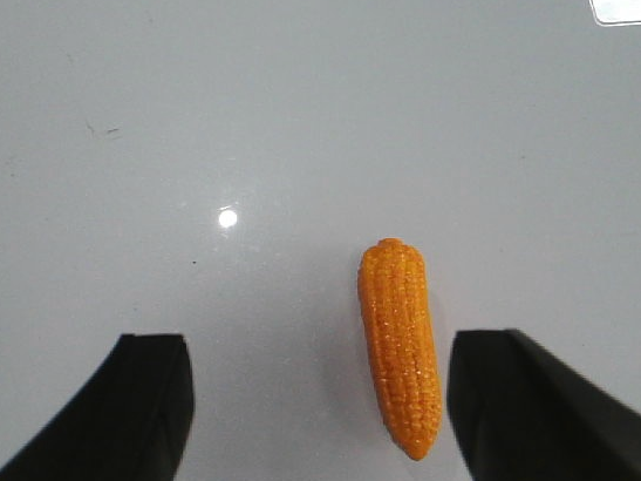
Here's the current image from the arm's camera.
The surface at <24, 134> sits 52 centimetres from the camera.
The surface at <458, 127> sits 48 centimetres from the camera.
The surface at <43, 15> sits 59 centimetres from the camera.
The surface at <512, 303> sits 41 centimetres from the camera.
